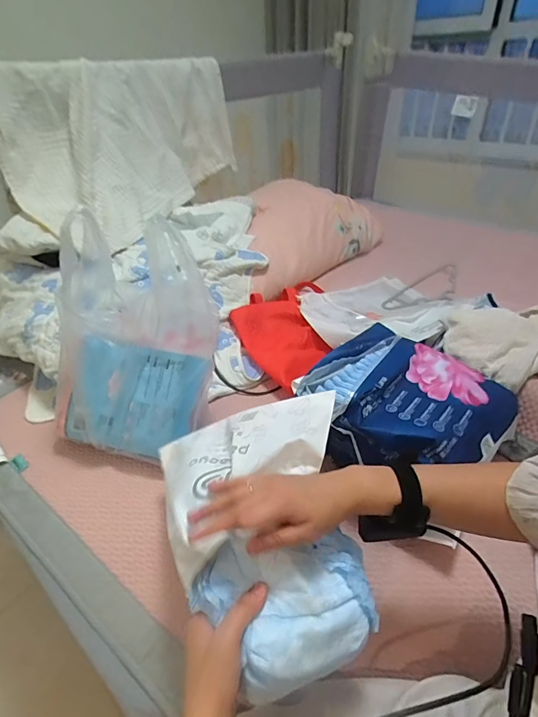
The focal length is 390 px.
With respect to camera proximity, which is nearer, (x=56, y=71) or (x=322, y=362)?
(x=322, y=362)

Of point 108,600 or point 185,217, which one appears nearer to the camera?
point 108,600

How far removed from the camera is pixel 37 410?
766mm

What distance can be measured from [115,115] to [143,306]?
0.555 m

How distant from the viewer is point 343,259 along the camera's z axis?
1.095 meters

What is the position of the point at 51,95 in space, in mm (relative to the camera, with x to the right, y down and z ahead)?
(-455, -549, 825)

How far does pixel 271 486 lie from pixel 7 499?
501 mm

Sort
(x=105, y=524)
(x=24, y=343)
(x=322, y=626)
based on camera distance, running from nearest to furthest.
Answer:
1. (x=322, y=626)
2. (x=105, y=524)
3. (x=24, y=343)

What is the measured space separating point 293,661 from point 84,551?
36.9 centimetres

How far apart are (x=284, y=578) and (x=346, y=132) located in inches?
50.42

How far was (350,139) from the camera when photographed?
124.1 cm

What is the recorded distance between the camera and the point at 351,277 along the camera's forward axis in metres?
1.216

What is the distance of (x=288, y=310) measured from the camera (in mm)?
924

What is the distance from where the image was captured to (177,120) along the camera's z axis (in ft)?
3.283

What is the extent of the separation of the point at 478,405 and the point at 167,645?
1.679ft

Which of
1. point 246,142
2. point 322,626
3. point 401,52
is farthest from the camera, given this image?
point 246,142

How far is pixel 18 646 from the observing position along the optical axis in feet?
2.964

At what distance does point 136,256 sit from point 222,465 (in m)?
0.544

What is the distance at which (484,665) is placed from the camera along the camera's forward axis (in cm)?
46.2

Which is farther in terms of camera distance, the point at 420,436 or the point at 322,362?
the point at 322,362

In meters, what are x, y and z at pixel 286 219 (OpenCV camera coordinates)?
(0.045, -0.362, 1.029)

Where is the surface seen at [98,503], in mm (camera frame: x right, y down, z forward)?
(-268, 227, 619)

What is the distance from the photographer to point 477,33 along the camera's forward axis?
3.510 feet
